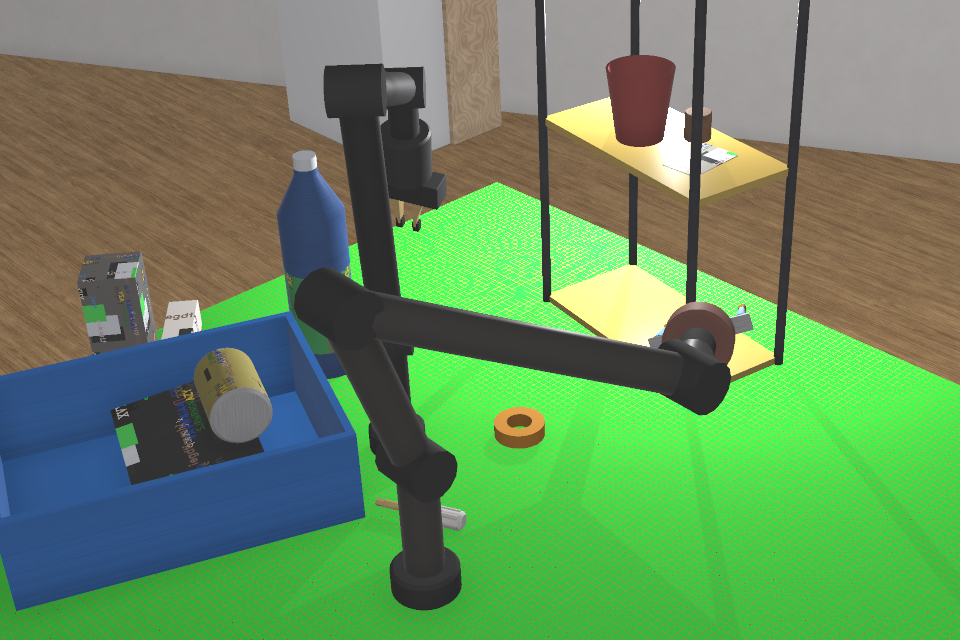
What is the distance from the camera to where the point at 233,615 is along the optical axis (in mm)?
1563

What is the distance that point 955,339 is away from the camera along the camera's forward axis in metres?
3.534

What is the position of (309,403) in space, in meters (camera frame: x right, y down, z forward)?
(-0.217, 0.106, 1.839)

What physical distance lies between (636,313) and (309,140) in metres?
2.863

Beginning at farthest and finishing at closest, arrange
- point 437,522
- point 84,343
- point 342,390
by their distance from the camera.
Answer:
point 84,343 > point 342,390 > point 437,522

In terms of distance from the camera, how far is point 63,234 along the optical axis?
4.236m

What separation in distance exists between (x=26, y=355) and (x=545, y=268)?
2027 millimetres

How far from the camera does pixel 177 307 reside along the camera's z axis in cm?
205.4

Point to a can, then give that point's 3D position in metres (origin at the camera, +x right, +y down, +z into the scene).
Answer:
(232, 395), at (-0.284, 0.087, 1.659)

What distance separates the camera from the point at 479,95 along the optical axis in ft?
15.233

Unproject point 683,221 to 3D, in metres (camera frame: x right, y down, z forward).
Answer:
(0.581, -0.281, 4.130)

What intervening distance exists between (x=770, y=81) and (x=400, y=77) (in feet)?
9.642

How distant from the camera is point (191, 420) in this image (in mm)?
1761

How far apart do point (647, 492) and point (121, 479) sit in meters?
0.642

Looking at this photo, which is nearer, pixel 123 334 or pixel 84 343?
pixel 123 334

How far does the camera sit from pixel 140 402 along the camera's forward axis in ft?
5.943

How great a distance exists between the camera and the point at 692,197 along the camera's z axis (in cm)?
171.4

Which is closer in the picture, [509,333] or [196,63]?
[509,333]
